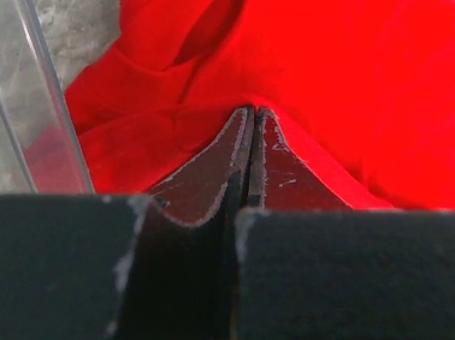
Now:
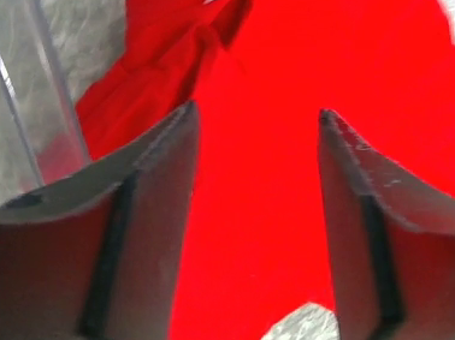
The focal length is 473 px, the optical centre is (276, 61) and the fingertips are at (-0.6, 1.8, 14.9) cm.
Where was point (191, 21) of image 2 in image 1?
[191, 0]
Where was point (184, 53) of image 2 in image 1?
[183, 34]
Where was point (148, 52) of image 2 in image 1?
[144, 32]
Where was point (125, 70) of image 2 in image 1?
[120, 51]
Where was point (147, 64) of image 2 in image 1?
[143, 45]
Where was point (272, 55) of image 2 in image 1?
[274, 37]
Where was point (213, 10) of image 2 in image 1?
out of view
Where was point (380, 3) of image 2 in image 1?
out of view
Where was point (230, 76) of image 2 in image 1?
[230, 58]
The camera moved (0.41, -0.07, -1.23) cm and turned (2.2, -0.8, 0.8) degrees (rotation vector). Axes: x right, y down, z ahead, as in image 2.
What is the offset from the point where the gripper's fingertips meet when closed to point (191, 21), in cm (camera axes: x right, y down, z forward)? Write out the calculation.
Match in image 1: (191, 0)
Lens distortion: small
Without the rotation = (191, 0) rotated by (-2.2, 0.8, -0.8) degrees = (197, 20)
Disparity in x = 197 - 191 = 6 px, too small to triangulate
Depth by eye ≈ 21.4 cm
Right of the camera = (x - centre x) * depth / focal length = (191 - 276) * 21.4 / 473 = -3.8 cm
Down from the camera = (y - centre y) * depth / focal length = (21 - 61) * 21.4 / 473 = -1.8 cm
Offset = (right, down, depth) - fingertips = (-3.8, -1.8, 21.4) - (-0.6, 1.8, 14.9) = (-3.2, -3.6, 6.5) cm
Is that point where the fingertips would close? no
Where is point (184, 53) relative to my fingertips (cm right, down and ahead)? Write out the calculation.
Match in image 1: (183, 34)
Lens distortion: small
Without the rotation = (183, 34) rotated by (-2.2, 0.8, -0.8) degrees = (190, 53)
Disparity in x = 190 - 184 = 6 px, too small to triangulate
Depth by eye ≈ 21.0 cm
Right of the camera = (x - centre x) * depth / focal length = (184 - 276) * 21.0 / 473 = -4.1 cm
Down from the camera = (y - centre y) * depth / focal length = (53 - 61) * 21.0 / 473 = -0.4 cm
Offset = (right, down, depth) - fingertips = (-4.1, -0.4, 21.0) - (-0.6, 1.8, 14.9) = (-3.5, -2.2, 6.1) cm
Is that point where the fingertips would close? no
